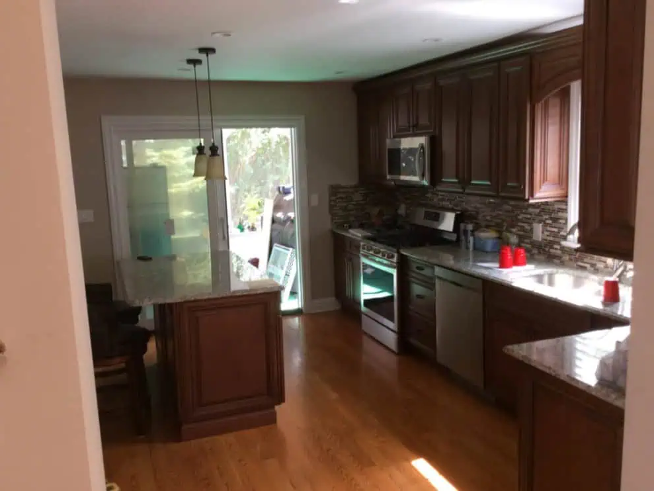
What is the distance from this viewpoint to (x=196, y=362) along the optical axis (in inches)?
130

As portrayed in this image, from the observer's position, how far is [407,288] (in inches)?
176

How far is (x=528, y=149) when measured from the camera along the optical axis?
350 cm

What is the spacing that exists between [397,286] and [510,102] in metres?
1.64

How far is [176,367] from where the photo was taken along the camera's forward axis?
3.27m

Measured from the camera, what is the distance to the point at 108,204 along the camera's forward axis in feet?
16.7

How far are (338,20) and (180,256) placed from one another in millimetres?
2426

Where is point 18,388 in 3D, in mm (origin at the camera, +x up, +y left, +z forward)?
(-250, 542, 1006)

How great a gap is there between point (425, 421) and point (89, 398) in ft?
8.90

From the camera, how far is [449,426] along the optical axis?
11.3 ft

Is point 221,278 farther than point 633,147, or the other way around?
point 221,278

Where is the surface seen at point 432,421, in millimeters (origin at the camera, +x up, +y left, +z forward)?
(-1074, -641, 3495)

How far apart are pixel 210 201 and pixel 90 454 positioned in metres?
4.47

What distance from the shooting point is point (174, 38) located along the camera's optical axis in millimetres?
3314

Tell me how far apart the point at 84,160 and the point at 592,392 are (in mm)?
4496

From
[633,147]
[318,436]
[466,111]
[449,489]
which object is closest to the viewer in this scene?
[633,147]

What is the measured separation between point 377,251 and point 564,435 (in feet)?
9.59

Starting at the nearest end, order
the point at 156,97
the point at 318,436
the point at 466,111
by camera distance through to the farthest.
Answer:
the point at 318,436, the point at 466,111, the point at 156,97

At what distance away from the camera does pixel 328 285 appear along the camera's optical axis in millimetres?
5980

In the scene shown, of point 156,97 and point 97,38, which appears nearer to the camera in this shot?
point 97,38

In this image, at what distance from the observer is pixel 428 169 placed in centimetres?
451

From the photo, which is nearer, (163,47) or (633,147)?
(633,147)

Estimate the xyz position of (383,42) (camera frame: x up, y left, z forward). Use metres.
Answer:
(1.29, -0.36, 3.63)
